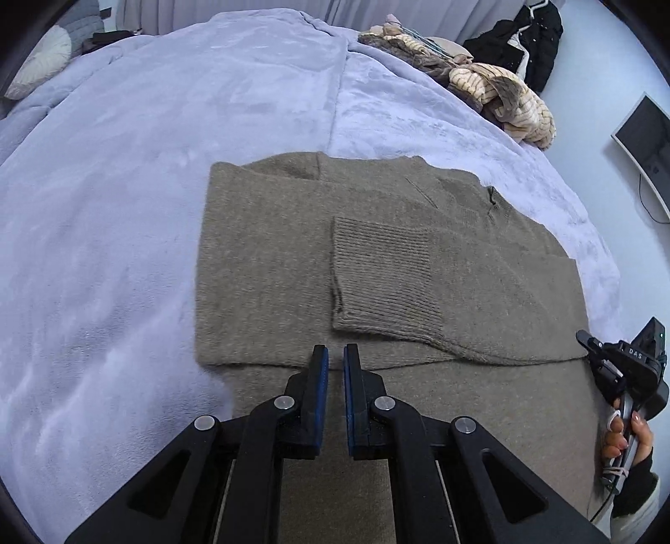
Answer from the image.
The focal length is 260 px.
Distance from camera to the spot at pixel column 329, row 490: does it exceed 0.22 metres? No.
